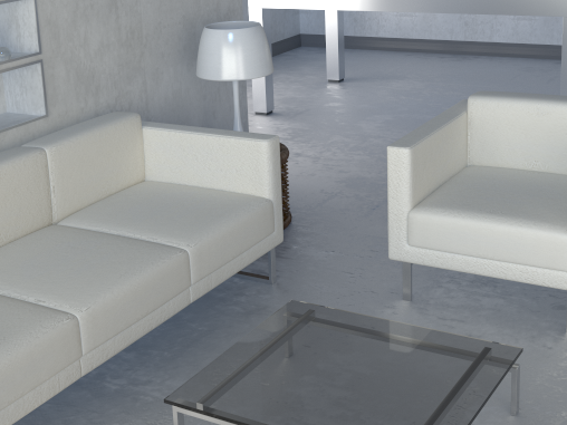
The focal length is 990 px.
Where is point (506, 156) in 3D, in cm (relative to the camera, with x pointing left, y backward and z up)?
(-88, -400, 23)

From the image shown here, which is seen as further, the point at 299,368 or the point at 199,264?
the point at 199,264

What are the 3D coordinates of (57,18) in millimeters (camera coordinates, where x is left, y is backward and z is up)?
(890, -3810, 764)

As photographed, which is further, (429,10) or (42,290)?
(429,10)

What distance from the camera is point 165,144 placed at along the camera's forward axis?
13.1 feet

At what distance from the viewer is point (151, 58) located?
438cm

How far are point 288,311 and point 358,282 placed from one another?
73cm

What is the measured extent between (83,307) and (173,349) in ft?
1.96

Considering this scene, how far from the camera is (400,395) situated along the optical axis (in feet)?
9.02

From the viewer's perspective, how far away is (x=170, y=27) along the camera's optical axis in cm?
447

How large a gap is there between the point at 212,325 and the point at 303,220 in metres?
1.13

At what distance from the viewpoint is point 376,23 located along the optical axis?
8558 mm

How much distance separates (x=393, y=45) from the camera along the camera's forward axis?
8.54 m

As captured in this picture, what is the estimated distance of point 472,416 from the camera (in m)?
2.64

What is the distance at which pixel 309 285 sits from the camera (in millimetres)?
3927

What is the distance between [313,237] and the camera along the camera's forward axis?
4.42 metres

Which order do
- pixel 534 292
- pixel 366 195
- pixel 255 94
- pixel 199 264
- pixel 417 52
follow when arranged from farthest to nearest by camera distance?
pixel 417 52 → pixel 255 94 → pixel 366 195 → pixel 534 292 → pixel 199 264

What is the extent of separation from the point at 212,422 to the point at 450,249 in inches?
48.4

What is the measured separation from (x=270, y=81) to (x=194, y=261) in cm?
333

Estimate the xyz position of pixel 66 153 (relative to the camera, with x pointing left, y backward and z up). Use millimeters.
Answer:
(804, -3618, 218)

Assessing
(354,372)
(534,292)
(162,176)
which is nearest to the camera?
(354,372)

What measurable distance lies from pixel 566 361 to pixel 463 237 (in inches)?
21.1

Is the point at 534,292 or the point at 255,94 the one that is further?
the point at 255,94
